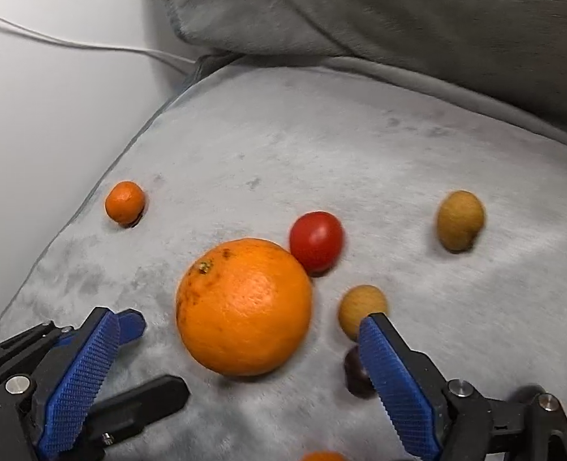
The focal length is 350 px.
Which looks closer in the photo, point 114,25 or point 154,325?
point 154,325

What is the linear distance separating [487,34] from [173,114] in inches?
12.14

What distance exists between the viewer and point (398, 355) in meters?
0.090

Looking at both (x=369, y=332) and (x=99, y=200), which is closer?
(x=369, y=332)

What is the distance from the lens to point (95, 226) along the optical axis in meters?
0.298

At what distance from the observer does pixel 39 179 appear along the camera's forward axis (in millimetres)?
294

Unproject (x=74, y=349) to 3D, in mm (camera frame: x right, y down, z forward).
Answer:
(-57, 34, 80)

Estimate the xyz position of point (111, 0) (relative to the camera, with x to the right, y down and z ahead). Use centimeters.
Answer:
(-17.0, -24.2, 27.2)

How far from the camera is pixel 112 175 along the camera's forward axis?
1.102ft

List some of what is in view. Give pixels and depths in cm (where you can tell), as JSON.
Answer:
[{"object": "red tomato", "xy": [316, 241], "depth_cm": 18.5}, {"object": "small mandarin", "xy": [125, 203], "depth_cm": 26.8}, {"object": "white cable", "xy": [5, 22]}, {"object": "large orange", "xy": [244, 306], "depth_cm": 14.9}, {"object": "pale grey fleece blanket", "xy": [289, 135], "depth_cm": 26.4}]

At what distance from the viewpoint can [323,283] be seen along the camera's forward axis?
0.193 m

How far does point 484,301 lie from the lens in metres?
0.153

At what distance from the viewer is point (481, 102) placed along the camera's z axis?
0.211 metres

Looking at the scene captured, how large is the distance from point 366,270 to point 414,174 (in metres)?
0.069

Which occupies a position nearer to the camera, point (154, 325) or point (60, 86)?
point (154, 325)

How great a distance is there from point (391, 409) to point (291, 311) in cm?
7.5

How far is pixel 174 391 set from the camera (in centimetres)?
12.5

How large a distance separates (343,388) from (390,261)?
0.071m
